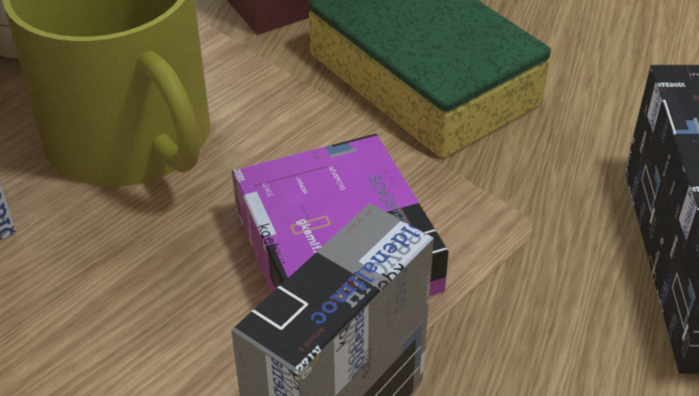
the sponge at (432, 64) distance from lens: 20.7 inches
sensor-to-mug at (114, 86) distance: 18.7 inches
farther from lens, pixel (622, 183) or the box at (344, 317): pixel (622, 183)
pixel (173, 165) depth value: 19.2 inches
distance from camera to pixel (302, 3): 23.9 inches
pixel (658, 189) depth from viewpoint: 18.3 inches
